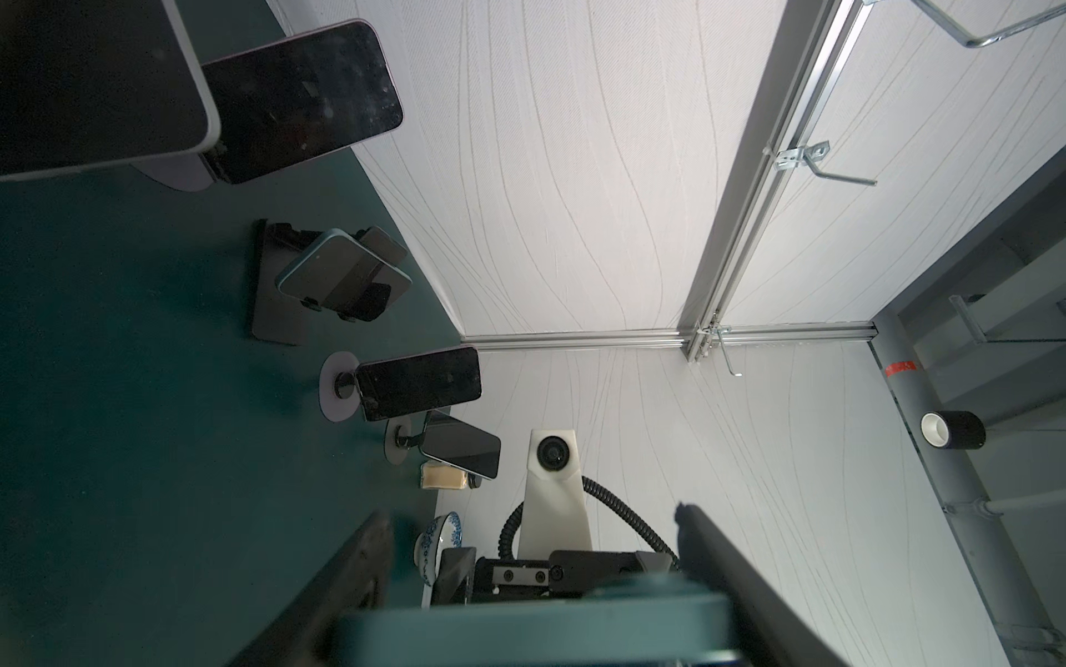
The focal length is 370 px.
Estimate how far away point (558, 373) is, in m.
0.91
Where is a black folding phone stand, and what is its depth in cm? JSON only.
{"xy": [279, 313], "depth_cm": 38.5}
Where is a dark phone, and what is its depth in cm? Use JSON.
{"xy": [457, 443], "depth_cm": 61.0}
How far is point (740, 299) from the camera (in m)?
0.76
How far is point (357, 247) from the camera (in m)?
0.34
